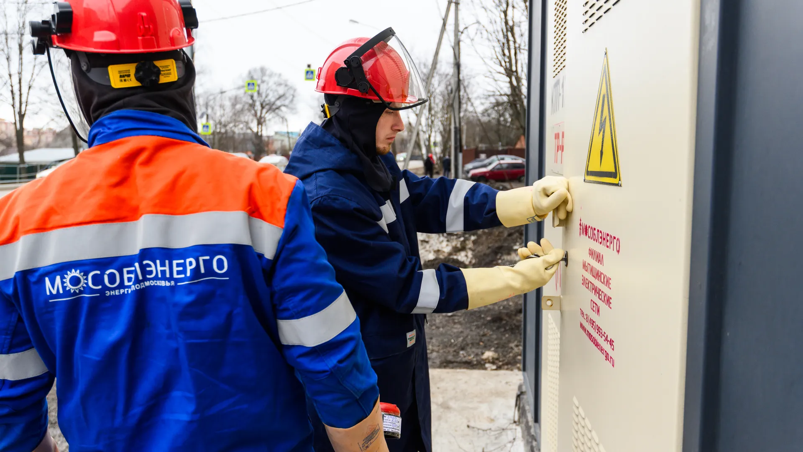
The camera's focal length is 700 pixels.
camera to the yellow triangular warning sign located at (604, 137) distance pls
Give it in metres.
That's 1.35 m.
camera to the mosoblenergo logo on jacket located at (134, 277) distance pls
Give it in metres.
That's 1.15 m.
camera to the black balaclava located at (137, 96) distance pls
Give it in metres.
That's 1.22 m.
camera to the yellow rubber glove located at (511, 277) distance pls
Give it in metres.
That's 1.75 m.
